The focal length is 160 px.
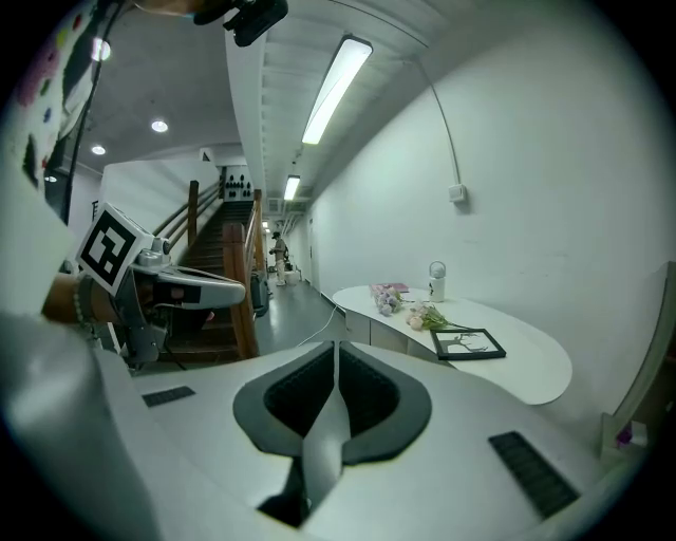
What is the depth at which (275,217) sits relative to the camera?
454.6 cm

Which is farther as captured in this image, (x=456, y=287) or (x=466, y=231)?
(x=456, y=287)

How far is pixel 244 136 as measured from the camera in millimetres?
1348

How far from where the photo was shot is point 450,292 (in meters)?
0.827

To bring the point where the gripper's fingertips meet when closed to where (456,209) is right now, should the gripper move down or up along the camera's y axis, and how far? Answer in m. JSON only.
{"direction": "up", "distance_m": 0.369}

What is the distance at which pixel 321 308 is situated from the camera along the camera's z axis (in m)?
2.881

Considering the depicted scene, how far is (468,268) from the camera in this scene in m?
0.719

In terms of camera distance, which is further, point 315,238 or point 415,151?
point 315,238

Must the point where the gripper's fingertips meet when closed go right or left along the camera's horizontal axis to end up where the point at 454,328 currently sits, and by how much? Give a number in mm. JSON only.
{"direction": "right", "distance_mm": 414}

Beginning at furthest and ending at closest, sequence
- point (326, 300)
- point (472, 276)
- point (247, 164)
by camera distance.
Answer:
point (326, 300), point (247, 164), point (472, 276)

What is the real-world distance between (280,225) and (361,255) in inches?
145.70

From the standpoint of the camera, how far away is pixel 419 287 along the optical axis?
3.436 feet

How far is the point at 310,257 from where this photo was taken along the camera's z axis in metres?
4.366

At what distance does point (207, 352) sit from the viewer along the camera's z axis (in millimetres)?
1177

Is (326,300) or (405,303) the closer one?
(405,303)

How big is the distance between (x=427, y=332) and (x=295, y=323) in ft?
6.923

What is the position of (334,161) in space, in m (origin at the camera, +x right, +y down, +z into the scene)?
(-0.086, -1.685, 2.283)

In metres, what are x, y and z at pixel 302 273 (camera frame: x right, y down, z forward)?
(-1.205, 0.215, 5.108)

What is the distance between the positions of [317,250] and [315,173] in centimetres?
164.2

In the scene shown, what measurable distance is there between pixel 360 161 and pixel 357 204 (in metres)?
0.501

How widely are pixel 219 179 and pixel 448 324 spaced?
605.5cm

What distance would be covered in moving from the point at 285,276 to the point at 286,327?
2943 millimetres

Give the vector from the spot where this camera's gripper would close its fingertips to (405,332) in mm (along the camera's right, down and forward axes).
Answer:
(236, 178, 408)

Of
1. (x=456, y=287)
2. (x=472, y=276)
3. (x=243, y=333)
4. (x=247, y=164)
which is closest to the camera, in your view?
(x=472, y=276)

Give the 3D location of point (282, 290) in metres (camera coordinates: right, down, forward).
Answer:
(-1.583, 0.653, 4.261)

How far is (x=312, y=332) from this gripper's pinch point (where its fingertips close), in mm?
2100

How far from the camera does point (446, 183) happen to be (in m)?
0.775
